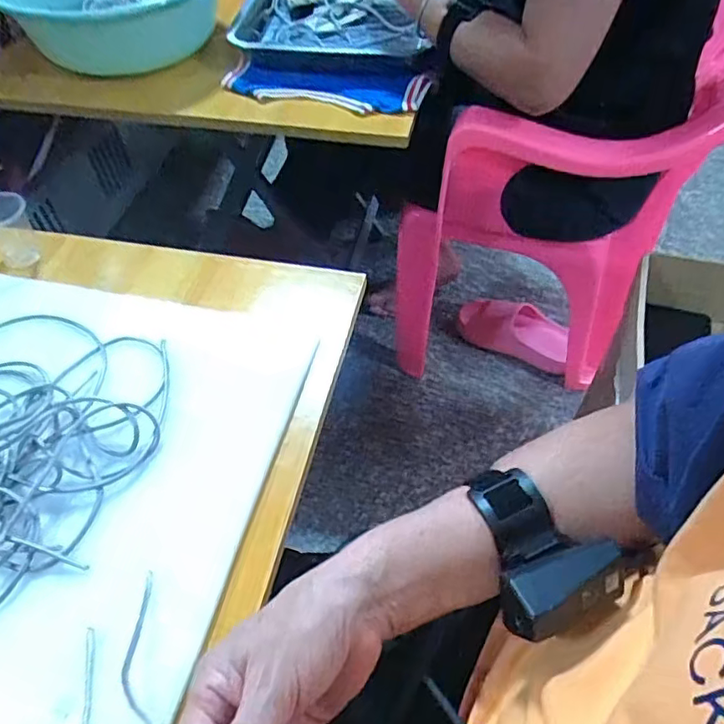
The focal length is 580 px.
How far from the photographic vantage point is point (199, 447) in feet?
1.466

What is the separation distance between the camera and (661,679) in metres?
0.230

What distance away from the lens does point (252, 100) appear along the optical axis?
2.451 ft

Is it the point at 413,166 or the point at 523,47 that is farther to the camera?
the point at 413,166

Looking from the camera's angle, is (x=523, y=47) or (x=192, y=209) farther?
(x=192, y=209)

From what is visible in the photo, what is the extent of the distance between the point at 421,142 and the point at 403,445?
0.491 meters

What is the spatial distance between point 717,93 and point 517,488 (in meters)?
0.684

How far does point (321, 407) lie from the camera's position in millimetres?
484

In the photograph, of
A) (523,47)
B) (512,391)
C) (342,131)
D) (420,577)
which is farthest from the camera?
(512,391)

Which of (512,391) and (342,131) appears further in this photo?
(512,391)

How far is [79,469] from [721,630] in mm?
398

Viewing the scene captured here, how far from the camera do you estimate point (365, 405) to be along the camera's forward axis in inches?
40.75

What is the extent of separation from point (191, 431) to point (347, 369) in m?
0.635

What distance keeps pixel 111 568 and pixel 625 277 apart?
0.793m

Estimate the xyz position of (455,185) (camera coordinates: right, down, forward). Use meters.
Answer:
(0.120, -0.226, 0.758)

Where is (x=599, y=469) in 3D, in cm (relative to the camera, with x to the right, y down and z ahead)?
(14.5, 6.6, 34.9)

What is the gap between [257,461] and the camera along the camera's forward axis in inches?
17.85

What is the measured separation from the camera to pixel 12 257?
0.583m

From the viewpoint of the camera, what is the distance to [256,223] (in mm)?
1309

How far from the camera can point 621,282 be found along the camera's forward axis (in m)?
0.880

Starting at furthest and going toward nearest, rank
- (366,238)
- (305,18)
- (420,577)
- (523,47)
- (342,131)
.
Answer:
(366,238)
(305,18)
(342,131)
(523,47)
(420,577)

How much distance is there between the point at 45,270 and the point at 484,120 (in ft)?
1.590

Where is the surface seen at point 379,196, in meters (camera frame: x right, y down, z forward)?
(0.036, -0.318, 1.145)
